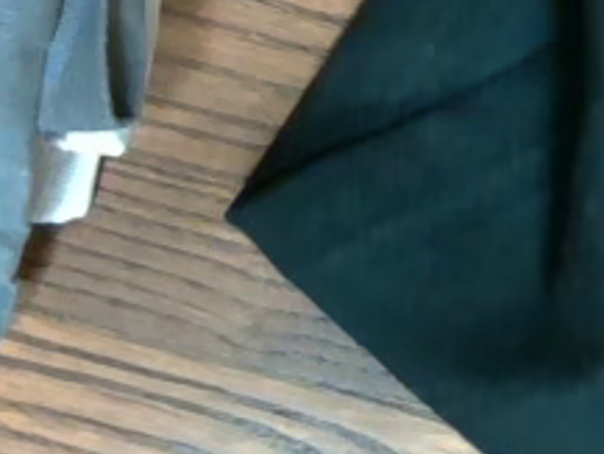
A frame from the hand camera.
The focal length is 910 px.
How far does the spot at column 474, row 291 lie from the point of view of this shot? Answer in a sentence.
Seen from the camera, the spot at column 474, row 291 lies at a depth of 181mm.
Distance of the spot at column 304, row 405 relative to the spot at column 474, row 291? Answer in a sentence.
As the crow flies, the spot at column 474, row 291 to the spot at column 304, row 405 is 43mm.
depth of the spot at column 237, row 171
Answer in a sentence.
Along the camera's viewing axis, the spot at column 237, row 171 is 186mm out.
